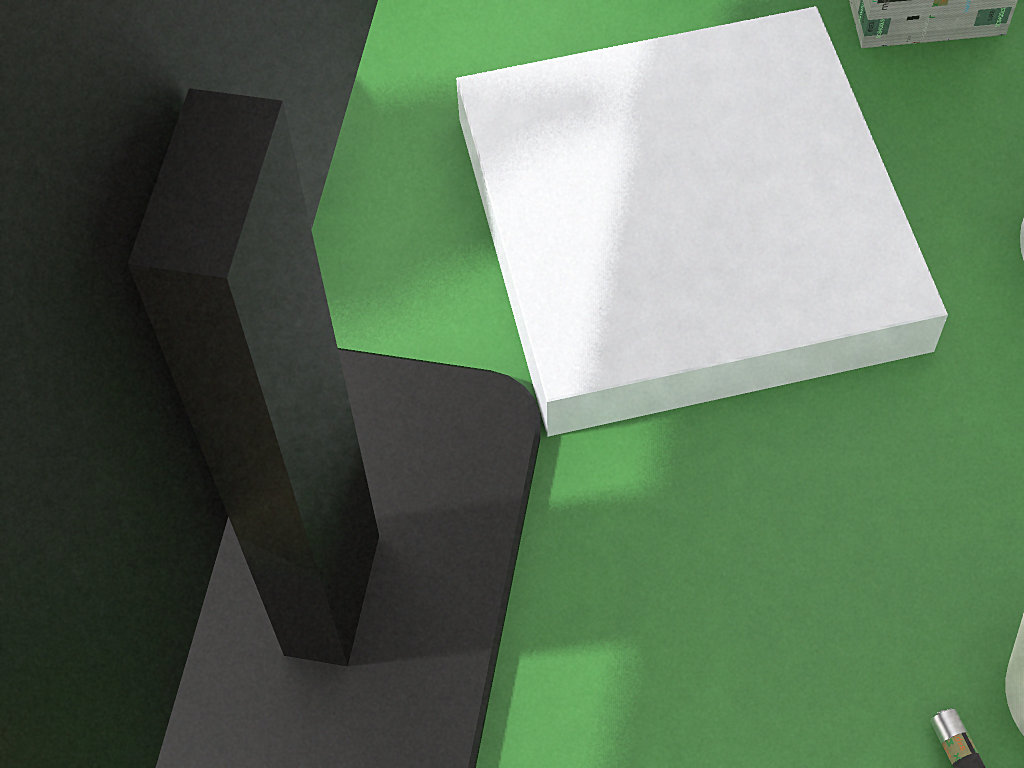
From where the picture was taken, the battery at pixel (956, 740) is about 62.6 cm away.
Going straight from the box at pixel (693, 220) to the battery at pixel (956, 740) covers 23.6 cm.
Of the two, the point at (949, 21) and the point at (40, 734), the farther is the point at (949, 21).
The camera sees the box at pixel (693, 220) at a depth of 71.8 cm.
The point at (597, 358) sits 68.6 cm from the camera.
The point at (830, 209) lies at a distance from the point at (342, 639) of about 27.4 cm.
